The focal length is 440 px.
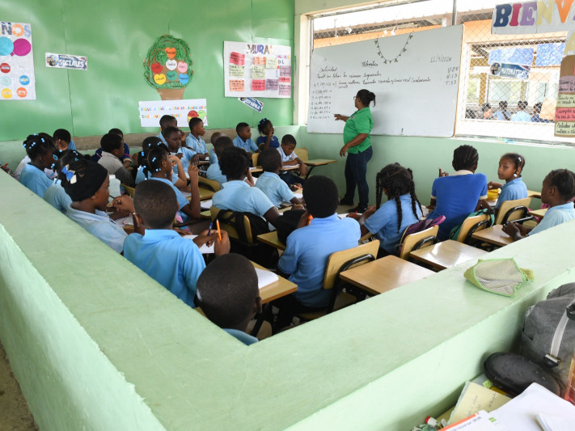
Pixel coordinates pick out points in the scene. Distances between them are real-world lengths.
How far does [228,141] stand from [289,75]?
9.13ft

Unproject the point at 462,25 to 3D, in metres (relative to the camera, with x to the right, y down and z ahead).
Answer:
(2.01, -2.18, 5.04)

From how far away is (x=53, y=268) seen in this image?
1.24 metres

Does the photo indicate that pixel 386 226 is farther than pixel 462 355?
Yes

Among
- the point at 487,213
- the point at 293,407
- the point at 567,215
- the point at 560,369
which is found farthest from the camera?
the point at 487,213

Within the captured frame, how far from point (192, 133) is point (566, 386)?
17.6 ft

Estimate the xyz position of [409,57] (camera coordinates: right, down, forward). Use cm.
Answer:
(155, -200, 557)

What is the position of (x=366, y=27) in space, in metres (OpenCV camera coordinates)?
(1.12, -2.66, 6.23)

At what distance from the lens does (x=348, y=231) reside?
2411mm

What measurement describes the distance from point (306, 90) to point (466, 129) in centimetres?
290

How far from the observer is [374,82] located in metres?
6.02

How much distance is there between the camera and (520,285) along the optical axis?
4.11 feet

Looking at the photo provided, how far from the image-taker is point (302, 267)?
2.36 meters

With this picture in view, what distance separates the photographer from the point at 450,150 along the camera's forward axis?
17.6 feet

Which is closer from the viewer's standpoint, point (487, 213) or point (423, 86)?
point (487, 213)

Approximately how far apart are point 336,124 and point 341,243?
4605 mm

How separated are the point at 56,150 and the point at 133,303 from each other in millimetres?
3545

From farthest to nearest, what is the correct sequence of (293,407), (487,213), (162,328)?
1. (487,213)
2. (162,328)
3. (293,407)

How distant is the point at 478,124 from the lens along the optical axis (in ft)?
17.4

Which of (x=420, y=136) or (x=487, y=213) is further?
(x=420, y=136)

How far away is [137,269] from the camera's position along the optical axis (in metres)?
1.22

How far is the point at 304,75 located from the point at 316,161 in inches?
70.1

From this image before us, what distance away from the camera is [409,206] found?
2937mm
